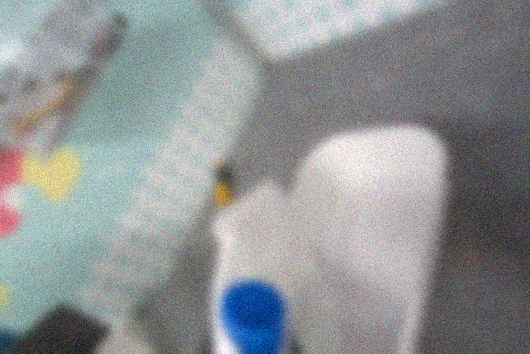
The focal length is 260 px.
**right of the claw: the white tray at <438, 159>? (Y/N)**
Y

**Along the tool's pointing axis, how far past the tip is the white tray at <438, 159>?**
~16.7 cm

